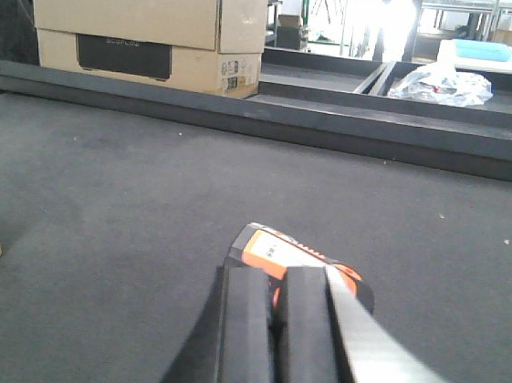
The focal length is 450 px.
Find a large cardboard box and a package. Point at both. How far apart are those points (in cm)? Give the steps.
Large cardboard box: at (162, 32), depth: about 99.5 cm
Package: at (423, 83), depth: about 142.8 cm
Gap in the image plane: about 71.1 cm
Depth gap = 142.8 - 99.5 = 43.3 cm
Distance = sqrt(gap in the image plane^2 + depth gap^2) = sqrt(71.1^2 + 43.3^2) = 83.2 cm
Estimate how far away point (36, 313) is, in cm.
49.3
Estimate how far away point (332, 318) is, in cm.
9.5
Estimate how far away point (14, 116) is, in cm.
101.9
